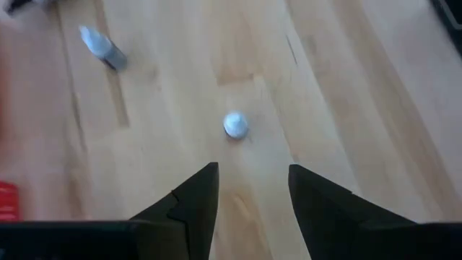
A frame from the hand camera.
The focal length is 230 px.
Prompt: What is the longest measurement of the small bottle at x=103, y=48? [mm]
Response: 49 mm.

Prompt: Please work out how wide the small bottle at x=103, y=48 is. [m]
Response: 0.018 m.

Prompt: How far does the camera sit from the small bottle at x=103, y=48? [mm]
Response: 191 mm.

